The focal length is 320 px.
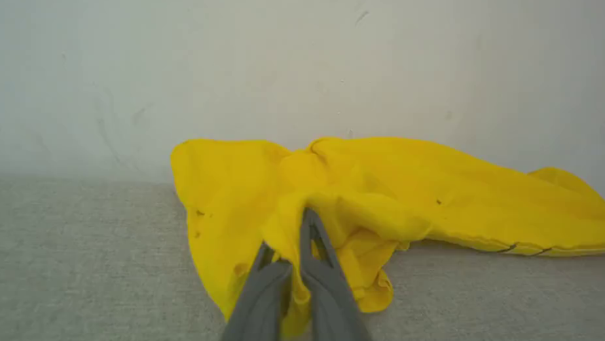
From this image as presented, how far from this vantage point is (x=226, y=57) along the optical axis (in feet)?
0.983

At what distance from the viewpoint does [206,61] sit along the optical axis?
297mm

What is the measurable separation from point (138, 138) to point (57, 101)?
73mm

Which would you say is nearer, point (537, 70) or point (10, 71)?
point (10, 71)

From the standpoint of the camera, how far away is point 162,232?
0.591 ft

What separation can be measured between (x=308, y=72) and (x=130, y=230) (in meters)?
0.218

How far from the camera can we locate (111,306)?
13.4 cm

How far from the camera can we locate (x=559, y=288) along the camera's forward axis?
0.197m

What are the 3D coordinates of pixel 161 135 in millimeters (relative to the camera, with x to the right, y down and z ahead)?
(-141, -35, 325)

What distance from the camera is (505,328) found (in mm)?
161

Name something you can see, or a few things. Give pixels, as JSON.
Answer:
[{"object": "garment", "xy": [413, 187]}]

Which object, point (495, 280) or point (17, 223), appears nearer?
point (17, 223)

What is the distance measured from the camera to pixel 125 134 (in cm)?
31.7

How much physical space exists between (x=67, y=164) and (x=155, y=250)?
0.738ft

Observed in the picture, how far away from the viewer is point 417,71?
34.4cm

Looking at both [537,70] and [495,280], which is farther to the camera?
[537,70]

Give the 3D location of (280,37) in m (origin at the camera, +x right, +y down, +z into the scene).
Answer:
(-0.021, -0.123, 0.299)

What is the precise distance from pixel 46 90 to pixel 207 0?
0.163 m
